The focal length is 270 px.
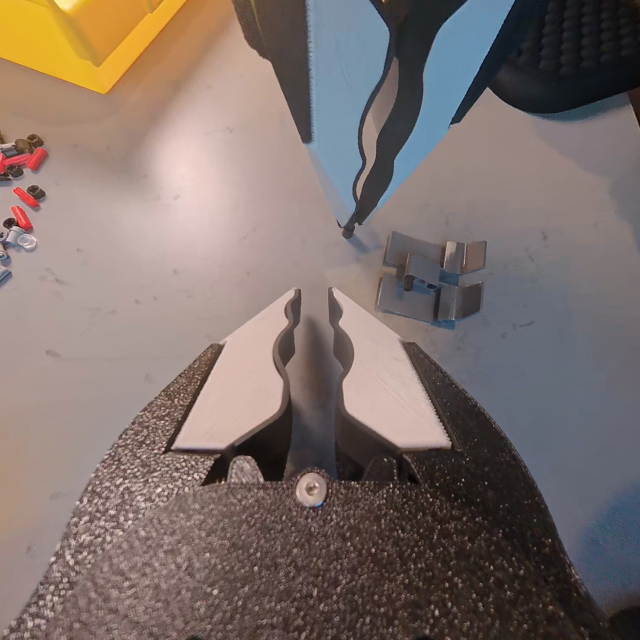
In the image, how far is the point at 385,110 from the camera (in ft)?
0.683

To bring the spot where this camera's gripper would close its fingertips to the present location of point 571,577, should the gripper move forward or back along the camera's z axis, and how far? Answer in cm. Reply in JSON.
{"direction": "back", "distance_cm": 10.8}

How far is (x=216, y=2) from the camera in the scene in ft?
0.767

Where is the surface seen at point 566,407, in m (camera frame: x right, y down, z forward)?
(0.144, 0.051, 0.157)

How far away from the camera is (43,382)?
141 mm

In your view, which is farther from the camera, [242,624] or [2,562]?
[2,562]

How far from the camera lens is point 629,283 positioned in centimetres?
18.4

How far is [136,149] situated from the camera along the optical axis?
0.186m

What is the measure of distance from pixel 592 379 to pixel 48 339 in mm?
316

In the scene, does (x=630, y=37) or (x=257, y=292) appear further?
(x=630, y=37)

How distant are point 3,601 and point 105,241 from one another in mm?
177

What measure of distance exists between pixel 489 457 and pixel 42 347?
20.9cm

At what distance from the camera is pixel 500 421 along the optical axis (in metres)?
0.153

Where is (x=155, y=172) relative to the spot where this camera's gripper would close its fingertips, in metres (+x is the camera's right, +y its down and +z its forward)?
(-0.112, -0.085, 0.029)

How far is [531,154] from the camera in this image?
0.211 meters

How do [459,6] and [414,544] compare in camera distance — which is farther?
[459,6]

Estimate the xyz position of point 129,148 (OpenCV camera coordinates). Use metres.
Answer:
(-0.132, -0.118, 0.186)

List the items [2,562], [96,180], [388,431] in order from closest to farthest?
[388,431] < [2,562] < [96,180]

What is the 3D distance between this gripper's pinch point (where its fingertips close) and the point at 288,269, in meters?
0.032

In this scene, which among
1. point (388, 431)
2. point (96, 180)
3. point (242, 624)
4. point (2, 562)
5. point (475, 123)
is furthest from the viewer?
point (475, 123)

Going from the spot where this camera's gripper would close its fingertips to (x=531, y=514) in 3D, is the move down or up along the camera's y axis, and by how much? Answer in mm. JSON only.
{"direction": "down", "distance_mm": 52}

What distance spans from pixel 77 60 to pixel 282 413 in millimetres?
262

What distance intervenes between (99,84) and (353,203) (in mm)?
209

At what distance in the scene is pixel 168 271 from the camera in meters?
0.163

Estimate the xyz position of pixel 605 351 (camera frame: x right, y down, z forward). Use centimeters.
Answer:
(17.9, 2.0, 16.8)

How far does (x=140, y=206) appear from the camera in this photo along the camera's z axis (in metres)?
0.174

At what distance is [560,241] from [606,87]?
0.157m
